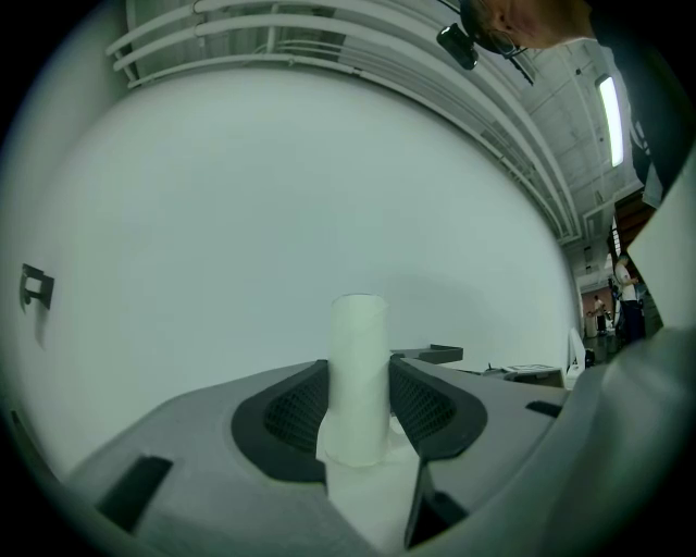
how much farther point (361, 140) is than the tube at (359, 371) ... 36.0 cm
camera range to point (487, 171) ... 81.8 cm
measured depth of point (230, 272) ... 25.7 cm
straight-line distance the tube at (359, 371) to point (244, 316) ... 23.6 cm
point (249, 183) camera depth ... 30.9 cm
